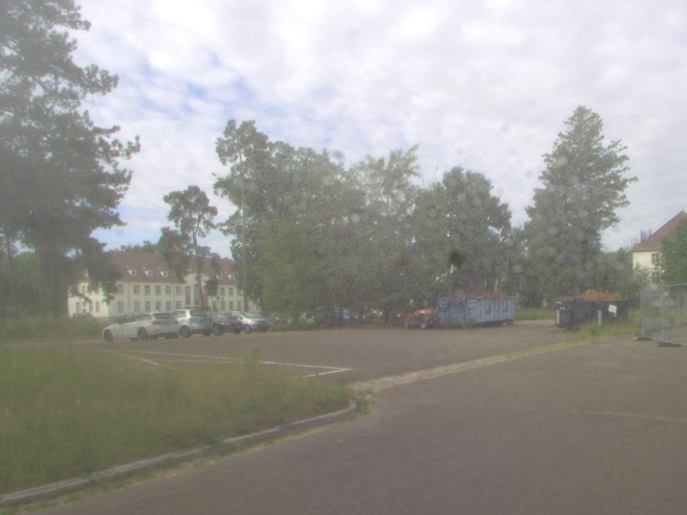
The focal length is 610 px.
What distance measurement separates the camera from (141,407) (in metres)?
7.69

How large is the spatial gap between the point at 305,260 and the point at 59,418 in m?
29.0

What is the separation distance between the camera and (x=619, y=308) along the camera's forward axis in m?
32.9

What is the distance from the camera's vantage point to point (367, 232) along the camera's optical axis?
3890 centimetres

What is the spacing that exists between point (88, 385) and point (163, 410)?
1.36 metres

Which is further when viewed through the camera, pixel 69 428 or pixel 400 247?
pixel 400 247

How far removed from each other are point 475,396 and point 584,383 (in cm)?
255

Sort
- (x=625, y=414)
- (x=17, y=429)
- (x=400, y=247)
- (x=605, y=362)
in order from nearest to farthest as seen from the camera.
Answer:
(x=17, y=429) < (x=625, y=414) < (x=605, y=362) < (x=400, y=247)

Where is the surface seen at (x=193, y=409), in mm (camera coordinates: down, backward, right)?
(1837, -7802, -1872)

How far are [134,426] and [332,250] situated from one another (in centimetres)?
3405

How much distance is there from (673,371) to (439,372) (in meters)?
5.27

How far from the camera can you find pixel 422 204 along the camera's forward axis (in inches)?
1303

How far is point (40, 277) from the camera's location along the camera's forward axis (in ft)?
244

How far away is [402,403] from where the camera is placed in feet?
31.2

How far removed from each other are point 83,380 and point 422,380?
6.61 meters

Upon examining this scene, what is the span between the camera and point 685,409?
814 cm

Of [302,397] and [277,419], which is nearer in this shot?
[277,419]

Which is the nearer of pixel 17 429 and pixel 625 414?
pixel 17 429

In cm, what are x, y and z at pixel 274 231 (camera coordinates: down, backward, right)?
(-144, -3662, -391)

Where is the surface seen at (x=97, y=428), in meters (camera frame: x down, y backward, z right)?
(1.73, -6.59, -2.56)

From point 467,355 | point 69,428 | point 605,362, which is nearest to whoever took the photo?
point 69,428

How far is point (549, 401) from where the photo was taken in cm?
915

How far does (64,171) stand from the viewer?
25.0 m
